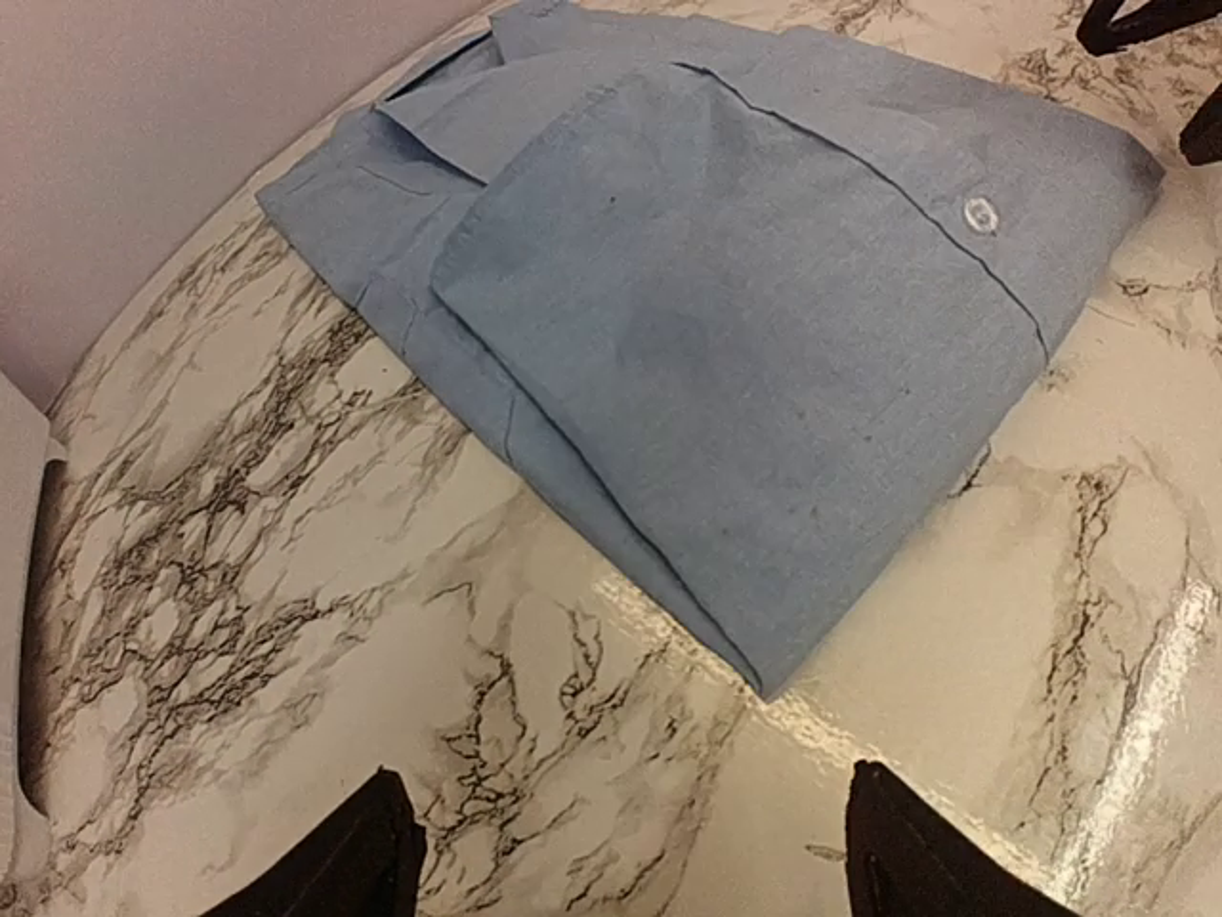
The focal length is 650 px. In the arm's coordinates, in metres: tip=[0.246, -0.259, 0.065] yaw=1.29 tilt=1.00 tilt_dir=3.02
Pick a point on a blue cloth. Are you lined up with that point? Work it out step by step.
Blue cloth: pixel (732, 277)
Spot straight below the gripper: (689, 812)
Gap right in the image ≈ 0.027 m
Gap up in the image ≈ 0.143 m
Image right, in the arm's axes = (cos(yaw), sin(yaw)) = (cos(1.29), sin(1.29)) = (0.277, 0.961)
Image up, in the arm's axes = (-sin(yaw), cos(yaw)) = (-0.961, 0.277)
Move = gap right * image right + gap up * image up = 0.027 * (0.277, 0.961) + 0.143 * (-0.961, 0.277) = (-0.130, 0.066) m
Target = tip + move = (0.246, -0.259) + (-0.130, 0.066) = (0.116, -0.193) m
Distance to move = sqrt((-0.130)^2 + 0.066^2) = 0.146 m
Lined up (within 0.02 m)? 0.146 >= 0.02, so no
